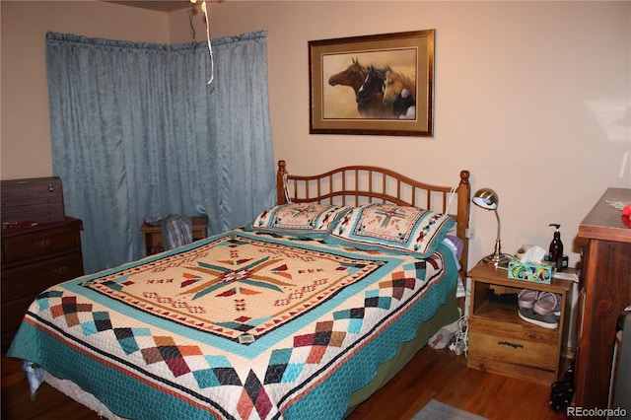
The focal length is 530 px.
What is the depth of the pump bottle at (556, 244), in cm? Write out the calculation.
Edge pixels: (557, 223), (557, 270)
Real size across the view ~ 27.1 cm
Size in the image = 270 - 223 = 47 px
Depth = focal length * real size / size in the image = 530 * 27.1 / 47 = 305.6 cm
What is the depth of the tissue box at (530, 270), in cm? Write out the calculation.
Edge pixels: (507, 268), (553, 274)
Real size across the view ~ 25.3 cm
Size in the image = sqrt((553 - 507)**2 + (274 - 268)**2) = 46 px
Depth = focal length * real size / size in the image = 530 * 25.3 / 46 = 291.5 cm
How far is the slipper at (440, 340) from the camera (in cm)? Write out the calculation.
Edge pixels: (435, 349), (454, 330)
Real size across the view ~ 17.5 cm
Size in the image = sqrt((454 - 435)**2 + (349 - 330)**2) = 27 px
Depth = focal length * real size / size in the image = 530 * 17.5 / 27 = 343.5 cm
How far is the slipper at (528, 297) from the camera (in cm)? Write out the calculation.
Edge pixels: (517, 296), (538, 296)
Real size across the view ~ 12.0 cm
Size in the image = 538 - 517 = 21 px
Depth = focal length * real size / size in the image = 530 * 12.0 / 21 = 302.9 cm
